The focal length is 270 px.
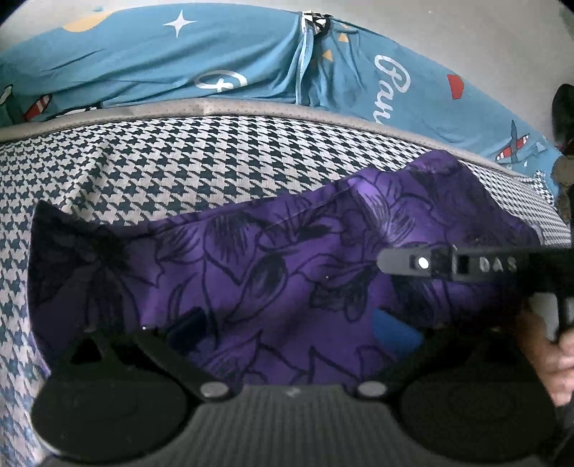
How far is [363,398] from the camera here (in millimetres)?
57

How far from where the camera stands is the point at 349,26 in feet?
1.087

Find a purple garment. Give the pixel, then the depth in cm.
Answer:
[273, 266], 17.8 cm

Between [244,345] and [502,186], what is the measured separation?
58.4cm

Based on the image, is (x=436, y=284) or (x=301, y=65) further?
(x=301, y=65)

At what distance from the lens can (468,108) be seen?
434mm

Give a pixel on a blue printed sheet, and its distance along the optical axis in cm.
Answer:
(151, 58), 27.1 cm

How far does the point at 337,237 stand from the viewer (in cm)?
20.2

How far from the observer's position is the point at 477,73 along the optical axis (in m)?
0.448

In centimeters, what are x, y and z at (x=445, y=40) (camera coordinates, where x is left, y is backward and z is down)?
(-34.3, -39.3, -45.8)

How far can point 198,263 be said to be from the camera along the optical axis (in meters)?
0.164

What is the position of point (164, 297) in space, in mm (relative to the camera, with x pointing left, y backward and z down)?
(78, -144, 32)

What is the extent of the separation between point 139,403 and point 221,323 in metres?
0.094

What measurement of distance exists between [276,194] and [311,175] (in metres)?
0.053

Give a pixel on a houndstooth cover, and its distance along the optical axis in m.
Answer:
(172,165), 0.237 m

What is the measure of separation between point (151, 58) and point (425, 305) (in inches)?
17.51

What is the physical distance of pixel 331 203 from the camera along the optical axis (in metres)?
0.215

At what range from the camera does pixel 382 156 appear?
34.1 cm

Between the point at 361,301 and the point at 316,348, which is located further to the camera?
the point at 361,301

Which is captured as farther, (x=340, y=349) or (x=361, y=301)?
(x=361, y=301)
